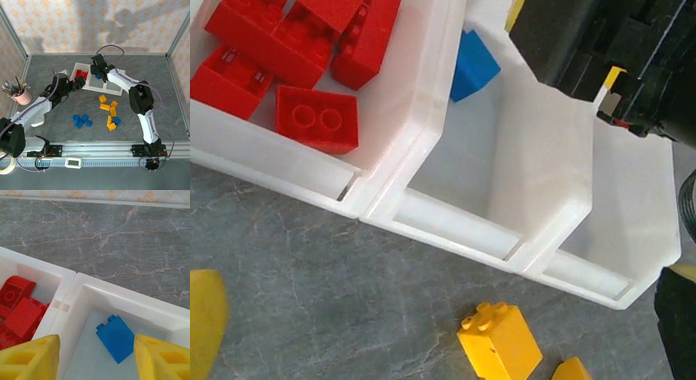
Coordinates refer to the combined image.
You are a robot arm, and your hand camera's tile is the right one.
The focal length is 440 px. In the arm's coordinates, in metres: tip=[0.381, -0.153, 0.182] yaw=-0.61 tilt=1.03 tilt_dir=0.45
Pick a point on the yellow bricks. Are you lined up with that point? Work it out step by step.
Yellow bricks: at (499, 344)
Going straight down, the gripper lands at: (233, 302)
Error right in the image ≈ 0.149 m
Error up in the image ≈ -0.024 m
Image right, in the arm's axes = (cos(yaw), sin(yaw)) = (cos(-0.61), sin(-0.61)) = (0.820, -0.573)
Image up, in the arm's axes = (-sin(yaw), cos(yaw)) = (0.573, 0.820)
Move = error right × image right + error up × image up = 0.149 × (0.820, -0.573) + (-0.024) × (0.573, 0.820) = (0.108, -0.105) m
Target = tip + move = (0.381, -0.153) + (0.108, -0.105) = (0.489, -0.258) m
Distance to move = √(0.108² + (-0.105)²) = 0.151 m
Lined up (within 0.02 m)? 0.151 ≥ 0.02, so no
